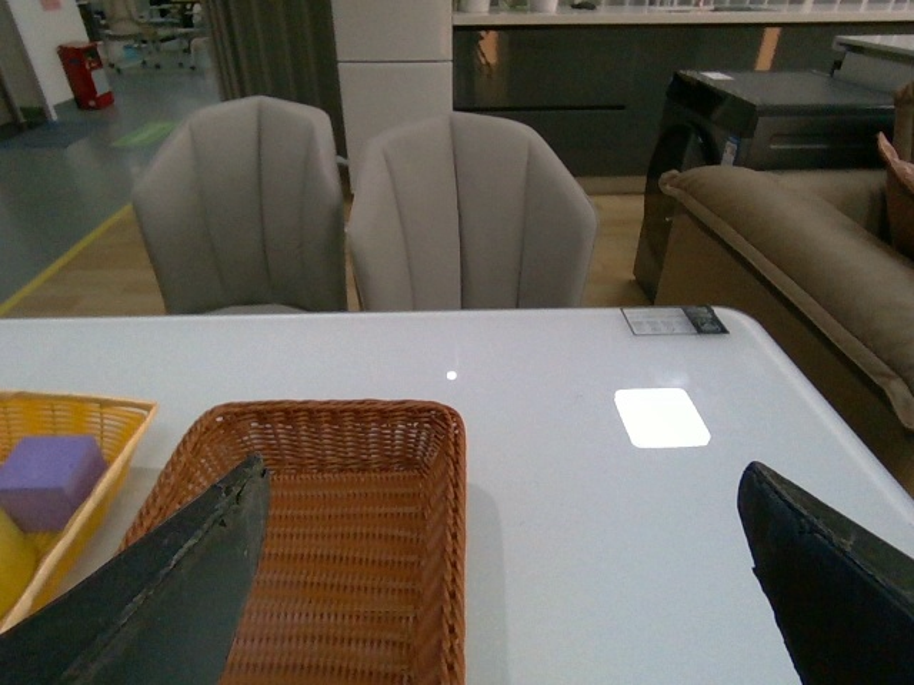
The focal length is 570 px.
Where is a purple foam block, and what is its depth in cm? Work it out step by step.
Pixel: (49, 474)
Endpoints: (53, 437), (53, 530)
Span in the image = 530 - 437 = 93 px
True span: about 8.2 cm
Depth = focal length * true span / span in the image = 570 * 8.2 / 93 = 50.3 cm
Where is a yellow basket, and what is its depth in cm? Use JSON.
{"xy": [119, 421], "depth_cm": 56.3}
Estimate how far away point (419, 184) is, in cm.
101.7
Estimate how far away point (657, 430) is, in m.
0.636
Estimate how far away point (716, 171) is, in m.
1.495
